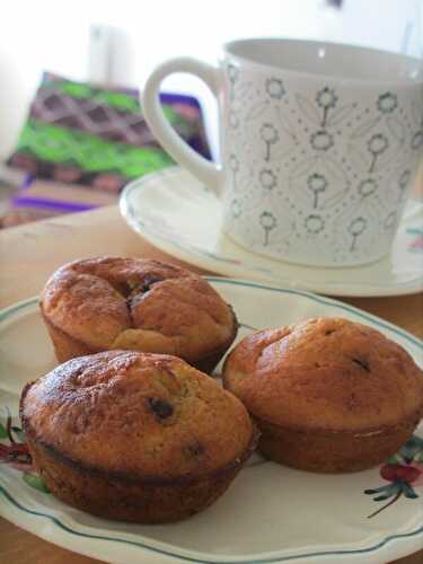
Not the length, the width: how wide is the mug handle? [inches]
1.2 inches
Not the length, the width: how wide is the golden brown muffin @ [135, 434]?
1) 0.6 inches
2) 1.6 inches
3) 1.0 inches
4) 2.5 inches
4
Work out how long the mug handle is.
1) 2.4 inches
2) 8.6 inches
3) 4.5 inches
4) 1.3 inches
1
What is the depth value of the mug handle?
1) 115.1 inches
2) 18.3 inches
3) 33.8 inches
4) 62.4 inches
2
